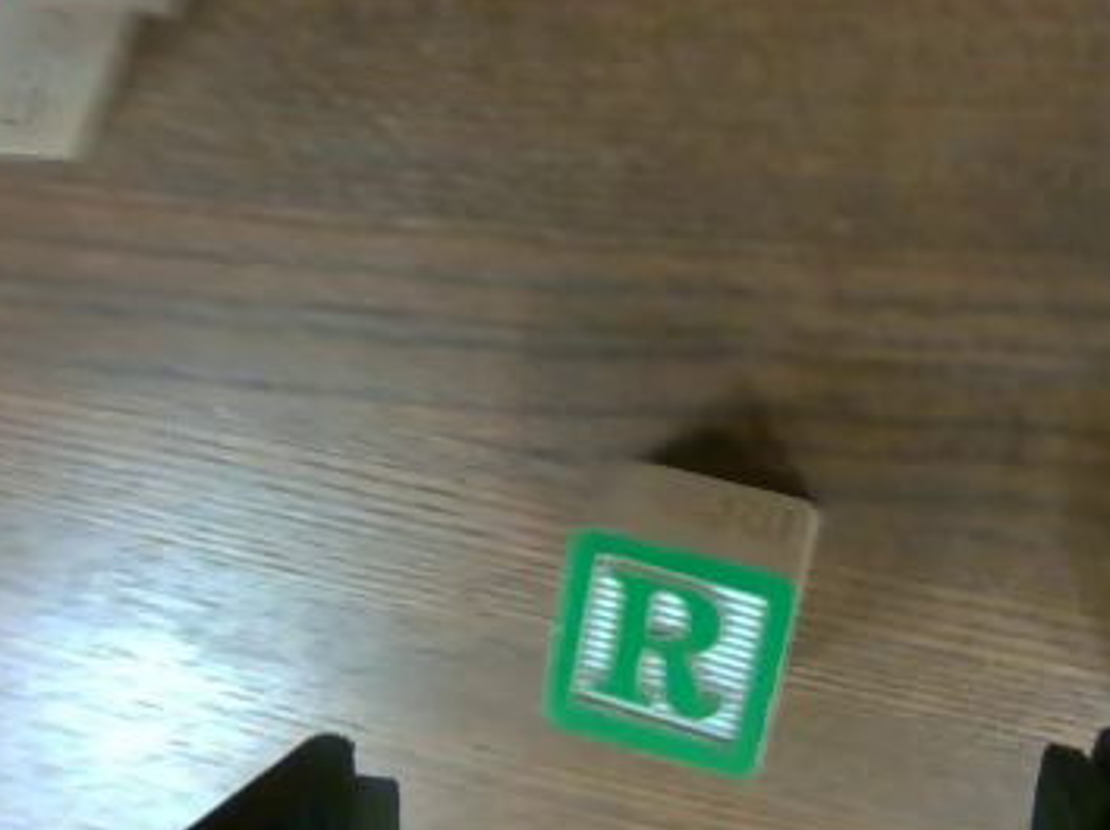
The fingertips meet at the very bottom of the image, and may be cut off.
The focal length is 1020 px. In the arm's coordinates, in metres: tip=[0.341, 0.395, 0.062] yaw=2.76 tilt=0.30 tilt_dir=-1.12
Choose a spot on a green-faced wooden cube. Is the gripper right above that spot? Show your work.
Green-faced wooden cube: pixel (690, 554)
Spot straight below the gripper: (723, 634)
Error right in the image ≈ -0.005 m
Error up in the image ≈ 0.011 m
Image right, in the arm's axes = (cos(yaw), sin(yaw)) = (cos(2.76), sin(2.76)) = (-0.928, 0.372)
Image up, in the arm's axes = (-sin(yaw), cos(yaw)) = (-0.372, -0.928)
Move = error right × image right + error up × image up = -0.005 × (-0.928, 0.372) + 0.011 × (-0.372, -0.928) = (0.001, -0.012) m
Goal = tip + move = (0.341, 0.395) + (0.001, -0.012) = (0.342, 0.383) m
Length of the move = √(0.001² + (-0.012)²) = 0.012 m
Lined up (within 0.02 m)? 0.012 < 0.02, so yes
